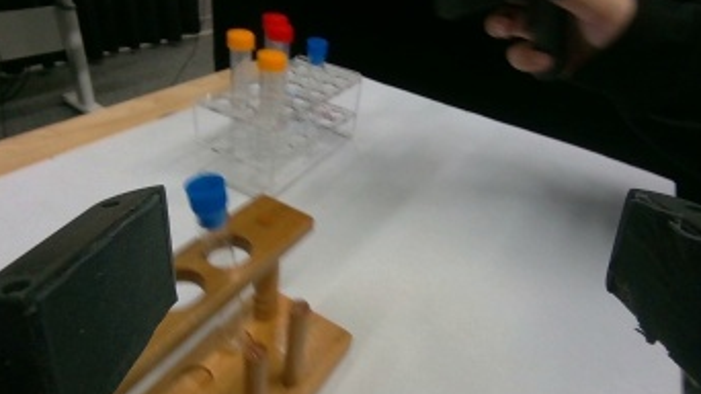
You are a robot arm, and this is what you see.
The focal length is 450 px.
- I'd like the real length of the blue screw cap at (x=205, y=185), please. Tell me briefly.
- The physical length of the blue screw cap at (x=205, y=185) comes to roughly 2.2cm.
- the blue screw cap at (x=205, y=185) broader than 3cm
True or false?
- False
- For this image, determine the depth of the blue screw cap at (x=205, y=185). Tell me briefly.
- Looking through the camera, the blue screw cap at (x=205, y=185) is about 18.1cm away.
